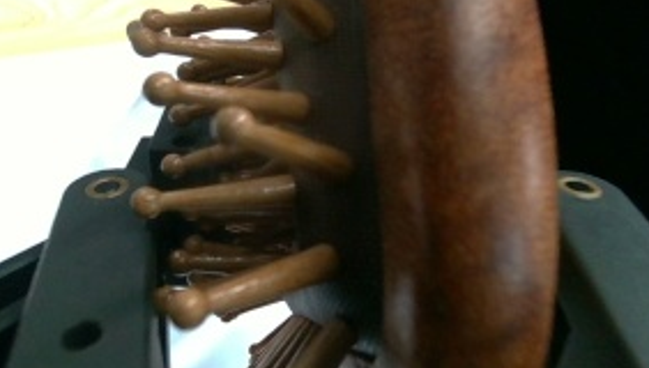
(1) how far away is the brush at (438,146) from the camera in this shot
Answer in a sentence.
Solution: The brush at (438,146) has a depth from the camera of 5.3 centimeters.
(2) I need to know: is pixel (44,300) nearer the camera than pixel (81,162) is?
Solution: Yep
(3) For this image, determine the depth of pixel (631,277). Answer in a sentence.
Solution: The distance from the camera to pixel (631,277) is 6.9 centimeters.
(4) Work out how far pixel (74,129) is from the camera's viewpoint. Answer in a sentence.
Solution: The depth of pixel (74,129) is 33.4 centimeters.
(5) What's the distance from my viewpoint to pixel (424,302)? Answer in a sentence.
Solution: The distance between the lens and pixel (424,302) is 5.6 centimeters.
